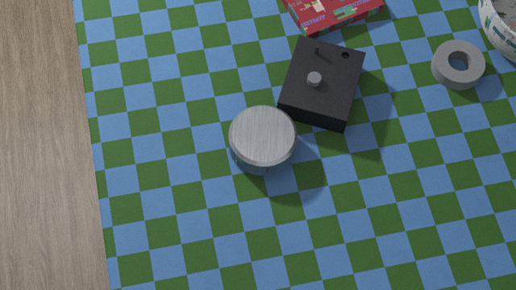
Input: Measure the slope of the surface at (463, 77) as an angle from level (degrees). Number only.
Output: 0
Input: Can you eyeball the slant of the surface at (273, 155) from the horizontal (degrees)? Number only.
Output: 0
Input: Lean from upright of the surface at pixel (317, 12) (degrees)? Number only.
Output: 90
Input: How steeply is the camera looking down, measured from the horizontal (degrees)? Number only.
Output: 63
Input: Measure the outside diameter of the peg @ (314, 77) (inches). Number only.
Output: 0.7
